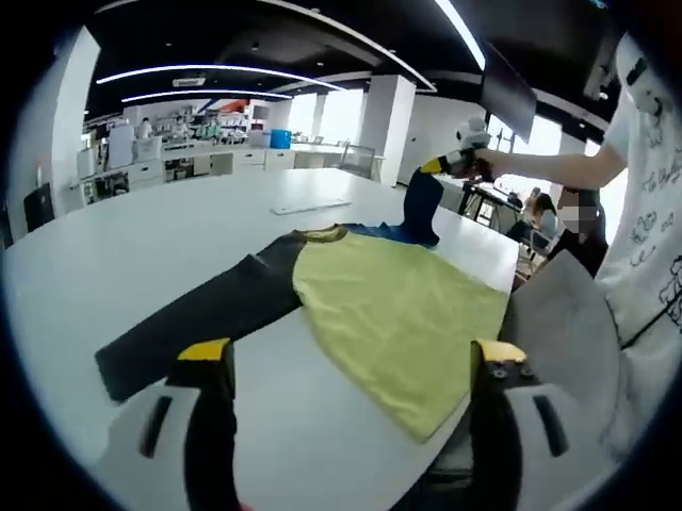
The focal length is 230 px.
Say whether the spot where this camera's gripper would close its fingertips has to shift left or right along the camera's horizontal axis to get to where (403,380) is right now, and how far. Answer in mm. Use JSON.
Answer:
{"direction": "right", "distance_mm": 63}

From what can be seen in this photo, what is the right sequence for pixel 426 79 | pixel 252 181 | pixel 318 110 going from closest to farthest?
pixel 252 181
pixel 426 79
pixel 318 110

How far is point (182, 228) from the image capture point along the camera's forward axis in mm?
431

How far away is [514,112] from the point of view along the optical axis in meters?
0.765

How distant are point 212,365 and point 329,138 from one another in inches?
259.35

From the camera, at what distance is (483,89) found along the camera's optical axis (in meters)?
0.645

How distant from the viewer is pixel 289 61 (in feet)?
12.112

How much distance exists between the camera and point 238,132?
517.1 centimetres

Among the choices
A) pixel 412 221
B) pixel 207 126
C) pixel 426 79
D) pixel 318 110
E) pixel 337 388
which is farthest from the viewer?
pixel 318 110

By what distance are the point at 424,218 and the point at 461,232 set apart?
0.929 feet

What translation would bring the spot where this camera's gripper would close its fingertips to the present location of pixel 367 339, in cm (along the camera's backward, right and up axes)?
(-14.5, 2.4, -6.4)

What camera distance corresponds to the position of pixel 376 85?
12.883 ft

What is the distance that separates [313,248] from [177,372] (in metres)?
0.388

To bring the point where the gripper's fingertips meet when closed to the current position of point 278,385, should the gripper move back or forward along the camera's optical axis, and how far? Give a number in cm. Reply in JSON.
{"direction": "forward", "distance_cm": 6.9}

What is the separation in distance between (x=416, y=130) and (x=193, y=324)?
5830 mm

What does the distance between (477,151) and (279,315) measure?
0.495 meters

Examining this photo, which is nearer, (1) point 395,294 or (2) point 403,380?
(2) point 403,380

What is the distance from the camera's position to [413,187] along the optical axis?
19.25 inches

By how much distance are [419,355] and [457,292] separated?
186 mm

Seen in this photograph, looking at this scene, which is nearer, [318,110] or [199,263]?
[199,263]

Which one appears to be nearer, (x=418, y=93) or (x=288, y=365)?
(x=288, y=365)

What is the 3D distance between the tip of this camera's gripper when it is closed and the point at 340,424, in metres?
0.126

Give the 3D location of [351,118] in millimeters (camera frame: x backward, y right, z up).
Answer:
(-5383, 19, 3533)

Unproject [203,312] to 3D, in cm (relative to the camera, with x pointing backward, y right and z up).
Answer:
(-25.0, -20.1, -8.7)

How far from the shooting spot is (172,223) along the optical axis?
445 mm

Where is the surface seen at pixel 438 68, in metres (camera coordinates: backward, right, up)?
(-3.056, 1.709, 3.497)

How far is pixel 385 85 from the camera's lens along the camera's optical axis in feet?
12.479
